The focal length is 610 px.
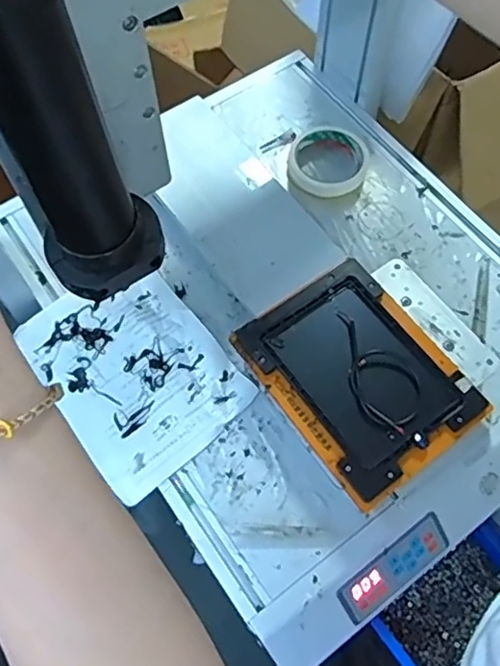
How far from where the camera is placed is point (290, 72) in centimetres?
80.6

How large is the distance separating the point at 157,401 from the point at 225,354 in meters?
0.08

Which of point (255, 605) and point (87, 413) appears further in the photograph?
point (87, 413)

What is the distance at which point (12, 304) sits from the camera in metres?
0.65

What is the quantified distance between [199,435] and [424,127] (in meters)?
0.52

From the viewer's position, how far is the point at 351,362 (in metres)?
0.56

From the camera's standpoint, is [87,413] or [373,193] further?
[373,193]

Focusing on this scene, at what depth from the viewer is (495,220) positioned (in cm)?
133.2

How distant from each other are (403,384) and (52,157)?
0.36m

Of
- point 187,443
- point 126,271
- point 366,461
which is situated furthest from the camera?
point 187,443

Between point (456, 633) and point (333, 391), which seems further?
point (456, 633)

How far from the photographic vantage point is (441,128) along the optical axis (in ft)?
2.65

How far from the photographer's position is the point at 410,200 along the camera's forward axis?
71.6cm

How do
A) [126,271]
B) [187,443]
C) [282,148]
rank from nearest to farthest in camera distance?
[126,271] < [187,443] < [282,148]

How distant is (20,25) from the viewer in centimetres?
25.7

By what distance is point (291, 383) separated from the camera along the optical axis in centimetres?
55.9

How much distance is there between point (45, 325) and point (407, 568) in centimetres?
43.2

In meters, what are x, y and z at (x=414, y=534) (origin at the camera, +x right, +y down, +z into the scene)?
(0.153, 0.187, 0.568)

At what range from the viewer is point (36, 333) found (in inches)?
25.27

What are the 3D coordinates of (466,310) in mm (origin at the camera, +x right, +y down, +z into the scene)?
(233, -24, 652)

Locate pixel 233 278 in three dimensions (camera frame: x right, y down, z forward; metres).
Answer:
(-0.018, -0.059, 0.648)

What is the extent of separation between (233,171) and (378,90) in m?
0.24

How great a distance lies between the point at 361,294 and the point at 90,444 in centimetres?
29.9
